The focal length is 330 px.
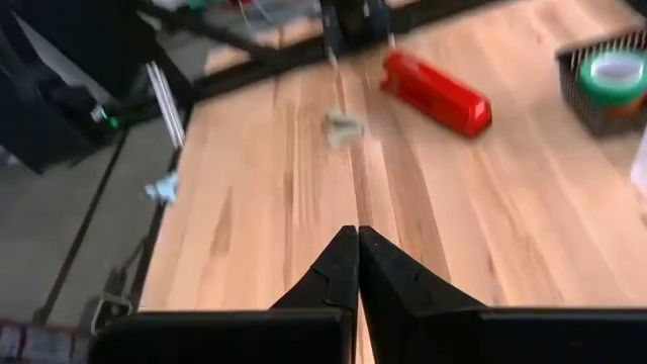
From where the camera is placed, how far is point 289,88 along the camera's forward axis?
0.602m

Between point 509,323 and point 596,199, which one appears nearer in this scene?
point 509,323

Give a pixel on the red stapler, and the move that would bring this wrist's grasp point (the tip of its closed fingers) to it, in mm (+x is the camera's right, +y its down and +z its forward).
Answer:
(435, 93), offset (124, -131, 305)

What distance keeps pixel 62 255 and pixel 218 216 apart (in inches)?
79.75

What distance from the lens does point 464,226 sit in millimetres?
354

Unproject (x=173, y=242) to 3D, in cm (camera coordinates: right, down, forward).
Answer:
(-23.4, 9.0, 48.5)

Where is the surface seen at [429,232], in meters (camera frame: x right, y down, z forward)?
(0.111, 0.056, 0.363)

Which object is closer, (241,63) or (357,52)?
(357,52)

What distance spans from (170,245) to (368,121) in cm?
34.9

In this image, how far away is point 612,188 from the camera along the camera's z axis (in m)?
0.324

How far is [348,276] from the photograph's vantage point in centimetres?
7.0

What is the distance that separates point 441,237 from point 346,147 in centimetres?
19.0

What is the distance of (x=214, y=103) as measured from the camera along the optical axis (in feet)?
2.169

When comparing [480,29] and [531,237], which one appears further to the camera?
[480,29]

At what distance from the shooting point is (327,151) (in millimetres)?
484

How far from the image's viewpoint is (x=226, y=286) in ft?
1.351

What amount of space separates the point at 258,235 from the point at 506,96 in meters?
0.380

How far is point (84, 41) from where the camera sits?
2331 mm
